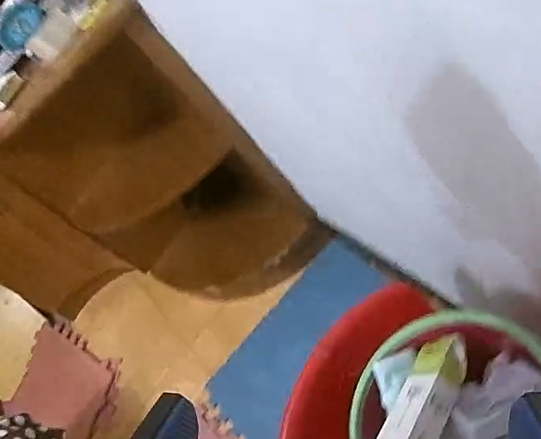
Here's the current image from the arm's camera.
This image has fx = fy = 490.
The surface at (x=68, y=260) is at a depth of 5.1ft.
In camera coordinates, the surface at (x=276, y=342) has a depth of 3.9ft.
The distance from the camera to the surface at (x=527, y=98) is 0.9ft.
